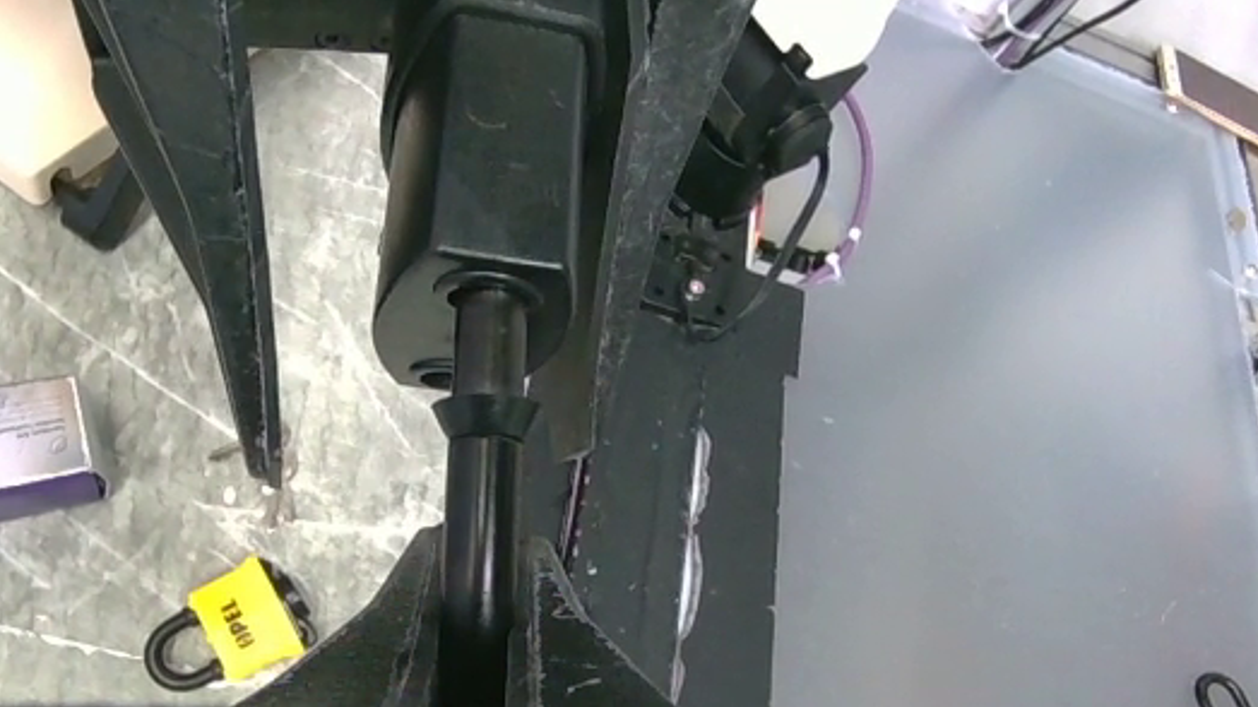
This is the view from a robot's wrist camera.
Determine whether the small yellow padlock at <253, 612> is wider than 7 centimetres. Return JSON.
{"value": false}
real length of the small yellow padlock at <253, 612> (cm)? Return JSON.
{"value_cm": 7.2}
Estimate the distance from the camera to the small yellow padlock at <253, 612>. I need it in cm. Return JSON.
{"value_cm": 40.9}
